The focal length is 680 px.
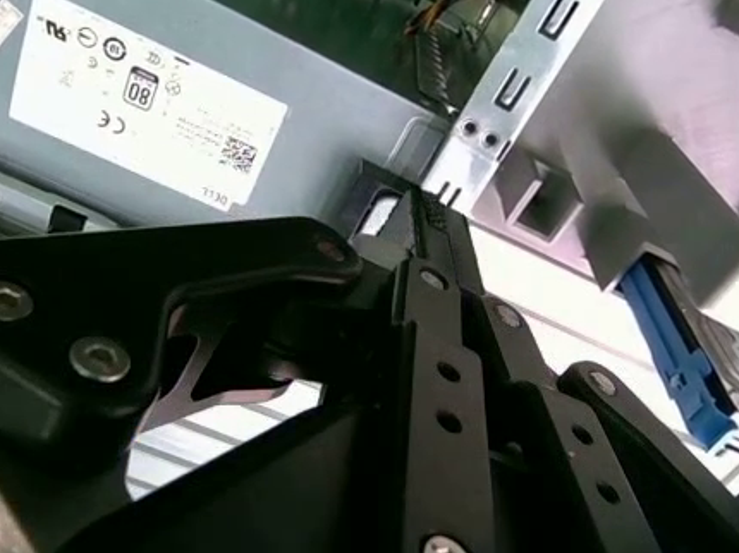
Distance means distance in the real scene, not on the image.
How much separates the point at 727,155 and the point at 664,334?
0.390 ft

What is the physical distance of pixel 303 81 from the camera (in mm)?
201

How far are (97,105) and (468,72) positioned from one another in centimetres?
13.2

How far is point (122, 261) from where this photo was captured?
90mm

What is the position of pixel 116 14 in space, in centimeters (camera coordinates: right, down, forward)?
(-7.2, -7.5, 19.4)

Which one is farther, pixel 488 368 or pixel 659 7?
pixel 659 7

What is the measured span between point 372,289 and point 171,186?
0.407 ft

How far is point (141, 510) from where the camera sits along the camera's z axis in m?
0.06

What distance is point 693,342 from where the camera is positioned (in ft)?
0.97

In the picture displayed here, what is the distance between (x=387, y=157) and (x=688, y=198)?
0.17 m

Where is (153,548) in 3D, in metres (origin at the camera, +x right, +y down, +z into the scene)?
(-0.019, 0.024, 0.061)

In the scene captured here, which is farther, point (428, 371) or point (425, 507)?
point (428, 371)

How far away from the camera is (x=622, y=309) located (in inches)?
16.88

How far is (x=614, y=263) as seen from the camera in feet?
1.21

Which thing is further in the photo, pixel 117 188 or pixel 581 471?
pixel 117 188

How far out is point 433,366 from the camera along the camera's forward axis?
0.09 m

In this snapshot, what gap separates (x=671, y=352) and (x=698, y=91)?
0.14 meters

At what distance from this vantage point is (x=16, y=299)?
77 millimetres

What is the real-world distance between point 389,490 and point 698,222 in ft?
0.84

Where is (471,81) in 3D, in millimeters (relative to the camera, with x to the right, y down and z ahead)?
(37, -71, 247)

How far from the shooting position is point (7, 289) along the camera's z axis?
0.08 metres

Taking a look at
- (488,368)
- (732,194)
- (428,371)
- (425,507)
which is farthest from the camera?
(732,194)

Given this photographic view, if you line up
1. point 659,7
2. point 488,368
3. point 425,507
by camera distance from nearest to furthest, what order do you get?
point 425,507
point 488,368
point 659,7
